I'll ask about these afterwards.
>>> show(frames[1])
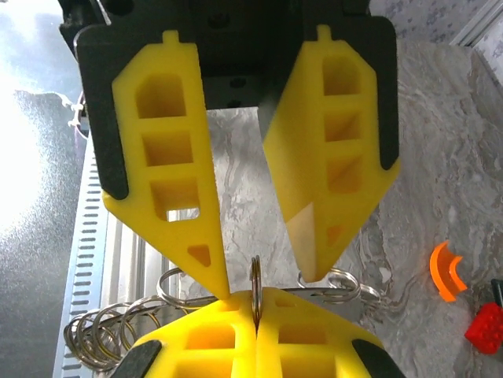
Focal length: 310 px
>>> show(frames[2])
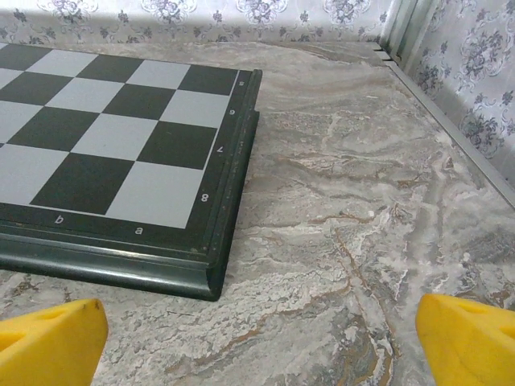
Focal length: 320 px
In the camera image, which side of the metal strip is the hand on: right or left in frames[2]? Left
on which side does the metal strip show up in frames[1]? Left
